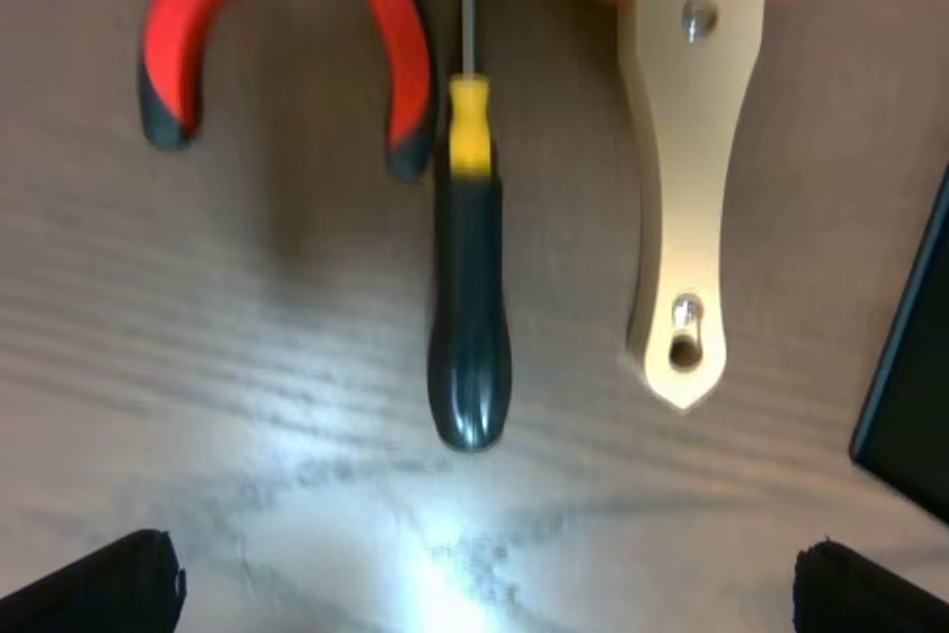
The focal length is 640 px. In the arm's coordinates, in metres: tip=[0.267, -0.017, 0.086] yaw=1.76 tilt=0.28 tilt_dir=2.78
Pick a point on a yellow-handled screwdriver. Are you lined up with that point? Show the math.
Yellow-handled screwdriver: pixel (471, 348)
Where the gripper would land: (446, 408)
Error right in the image ≈ 0.006 m
Error up in the image ≈ 0.016 m
Image right, in the arm's axes = (cos(yaw), sin(yaw)) = (cos(1.76), sin(1.76)) = (-0.188, 0.982)
Image up, in the arm's axes = (-sin(yaw), cos(yaw)) = (-0.982, -0.188)
Move = error right × image right + error up × image up = 0.006 × (-0.188, 0.982) + 0.016 × (-0.982, -0.188) = (-0.017, 0.003) m
Target = tip + move = (0.267, -0.017) + (-0.017, 0.003) = (0.250, -0.014) m
Length of the move = √((-0.017)² + 0.003²) = 0.017 m
Lined up (within 0.02 m)? 0.017 < 0.02, so yes
